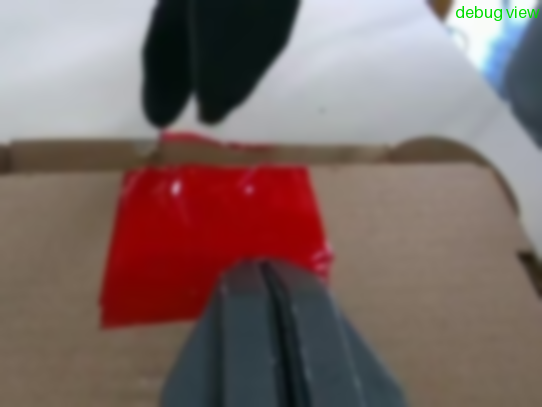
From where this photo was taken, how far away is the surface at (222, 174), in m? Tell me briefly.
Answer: Somewhere near 0.128m.
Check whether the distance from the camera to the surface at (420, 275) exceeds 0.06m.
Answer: yep
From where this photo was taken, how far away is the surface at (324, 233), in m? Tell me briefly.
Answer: About 0.119m.
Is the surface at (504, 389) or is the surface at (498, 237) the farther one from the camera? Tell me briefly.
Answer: The surface at (498, 237) is more distant.
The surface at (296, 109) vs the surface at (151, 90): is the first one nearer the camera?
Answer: nope
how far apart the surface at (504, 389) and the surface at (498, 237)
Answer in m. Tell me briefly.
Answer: Approximately 0.037m.
